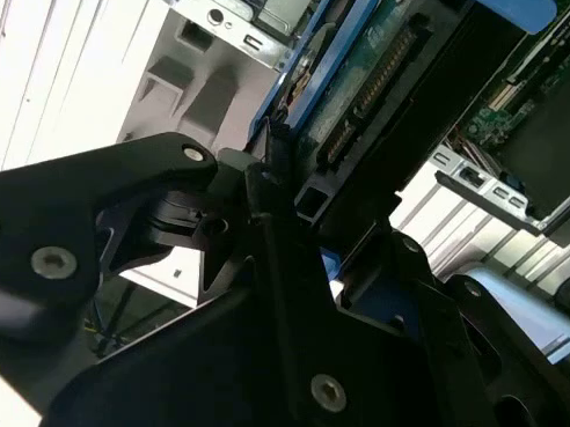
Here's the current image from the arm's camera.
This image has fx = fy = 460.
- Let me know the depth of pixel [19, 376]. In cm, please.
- Around 6.2 centimeters
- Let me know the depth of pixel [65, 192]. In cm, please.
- Around 8.1 centimeters
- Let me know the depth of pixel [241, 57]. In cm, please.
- Around 44.7 centimeters
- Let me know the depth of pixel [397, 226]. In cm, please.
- Around 55.5 centimeters
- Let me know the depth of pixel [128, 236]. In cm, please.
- Around 10.1 centimeters
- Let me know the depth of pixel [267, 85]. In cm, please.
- Around 46.4 centimeters
